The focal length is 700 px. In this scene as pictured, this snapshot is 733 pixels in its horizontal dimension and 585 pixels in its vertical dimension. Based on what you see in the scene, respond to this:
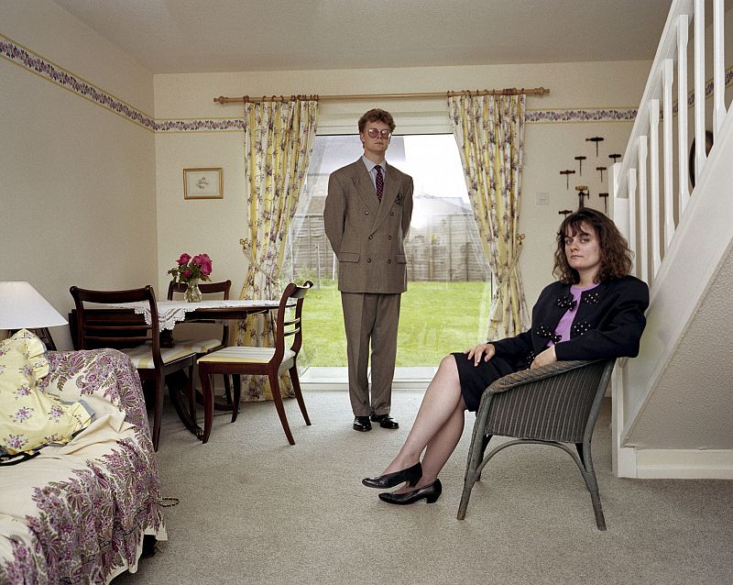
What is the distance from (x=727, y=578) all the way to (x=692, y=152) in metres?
3.29

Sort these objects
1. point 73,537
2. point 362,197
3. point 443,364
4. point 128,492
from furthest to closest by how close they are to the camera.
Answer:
point 362,197, point 443,364, point 128,492, point 73,537

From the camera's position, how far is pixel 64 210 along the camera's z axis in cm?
406

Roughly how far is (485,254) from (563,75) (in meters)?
1.48

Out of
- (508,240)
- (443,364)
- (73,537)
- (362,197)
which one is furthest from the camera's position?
(508,240)

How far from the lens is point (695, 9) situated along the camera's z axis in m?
2.28

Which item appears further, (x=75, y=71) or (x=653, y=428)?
(x=75, y=71)

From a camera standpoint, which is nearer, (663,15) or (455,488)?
(455,488)

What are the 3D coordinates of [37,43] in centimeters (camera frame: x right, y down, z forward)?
(-181, -136, 381)

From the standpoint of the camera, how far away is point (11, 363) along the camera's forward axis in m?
2.17

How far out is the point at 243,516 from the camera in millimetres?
2633

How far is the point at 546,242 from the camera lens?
5.33 meters

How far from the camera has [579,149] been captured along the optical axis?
5309 millimetres

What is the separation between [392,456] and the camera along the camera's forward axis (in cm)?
350

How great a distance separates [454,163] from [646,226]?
8.59ft

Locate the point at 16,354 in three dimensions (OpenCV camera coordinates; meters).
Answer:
(-1.11, 0.20, 2.21)

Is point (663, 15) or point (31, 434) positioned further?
point (663, 15)

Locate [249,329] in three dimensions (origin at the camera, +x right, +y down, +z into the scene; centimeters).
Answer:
(-88, 28, 523)

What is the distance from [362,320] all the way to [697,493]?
1.98m

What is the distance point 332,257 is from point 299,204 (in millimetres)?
491

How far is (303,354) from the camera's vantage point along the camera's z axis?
5.50 metres

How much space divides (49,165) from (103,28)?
110 cm

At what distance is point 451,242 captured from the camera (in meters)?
5.46
